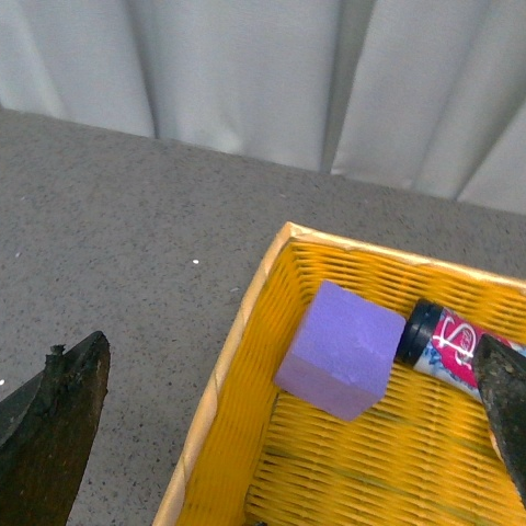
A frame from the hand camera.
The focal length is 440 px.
Prompt: gripper to the purple block move?? left right up down fwd back
Response: right by 4.3 cm, down by 10.6 cm, forward by 11.3 cm

Prompt: does the basket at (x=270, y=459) fall within 10 cm of gripper tips
(Y/N)
Response: N

